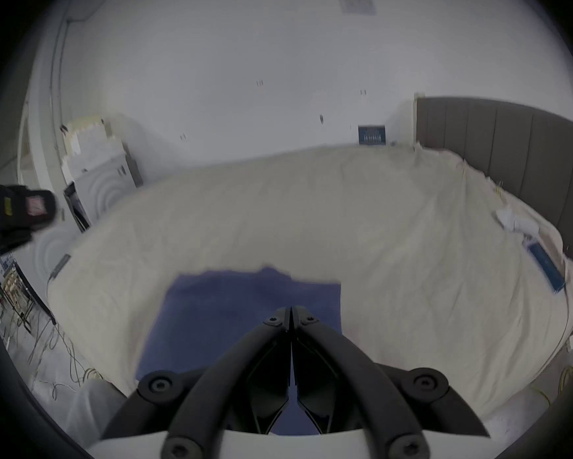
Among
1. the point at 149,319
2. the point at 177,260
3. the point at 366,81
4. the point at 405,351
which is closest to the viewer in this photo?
the point at 405,351

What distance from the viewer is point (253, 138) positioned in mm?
1107

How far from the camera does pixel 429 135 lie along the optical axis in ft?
2.25

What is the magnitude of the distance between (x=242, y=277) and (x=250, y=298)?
0.149 feet

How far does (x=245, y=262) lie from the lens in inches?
12.35

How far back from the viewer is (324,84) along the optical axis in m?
0.86

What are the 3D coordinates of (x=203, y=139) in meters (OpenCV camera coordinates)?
(-0.584, -0.629, 1.135)

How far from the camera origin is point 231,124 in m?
1.06

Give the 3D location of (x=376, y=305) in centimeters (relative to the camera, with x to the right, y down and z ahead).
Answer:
(11.3, 9.6, 20.5)

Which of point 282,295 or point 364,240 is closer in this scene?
point 282,295

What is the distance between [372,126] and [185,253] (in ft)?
3.85

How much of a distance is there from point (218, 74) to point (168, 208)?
0.95m

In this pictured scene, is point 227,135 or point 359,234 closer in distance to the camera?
point 359,234

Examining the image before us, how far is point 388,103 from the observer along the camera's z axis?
853mm

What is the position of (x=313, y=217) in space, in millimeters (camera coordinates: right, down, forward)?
(57, -25, 387)

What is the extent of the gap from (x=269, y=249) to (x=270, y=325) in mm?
249

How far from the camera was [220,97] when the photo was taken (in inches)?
37.99

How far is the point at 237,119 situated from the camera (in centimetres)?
104.3

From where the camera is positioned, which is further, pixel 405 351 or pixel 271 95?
pixel 271 95

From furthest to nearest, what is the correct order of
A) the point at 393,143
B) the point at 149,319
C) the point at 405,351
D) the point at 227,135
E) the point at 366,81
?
the point at 227,135 > the point at 393,143 > the point at 366,81 > the point at 149,319 > the point at 405,351

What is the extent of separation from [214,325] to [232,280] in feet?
0.26

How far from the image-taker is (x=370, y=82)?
2.640 ft

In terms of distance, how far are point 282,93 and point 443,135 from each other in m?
0.90
